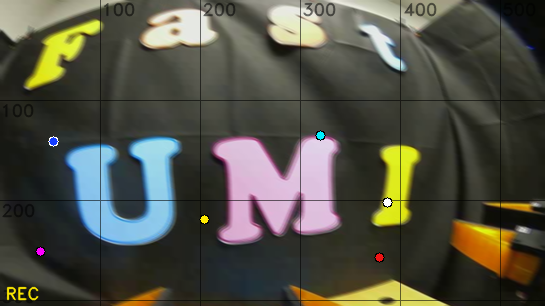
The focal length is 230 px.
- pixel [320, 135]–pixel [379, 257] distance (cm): 51.1
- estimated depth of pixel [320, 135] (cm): 64.9
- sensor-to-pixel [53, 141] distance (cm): 44.6
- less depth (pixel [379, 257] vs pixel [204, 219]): pixel [204, 219]
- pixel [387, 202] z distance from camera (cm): 67.6
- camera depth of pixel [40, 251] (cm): 37.0
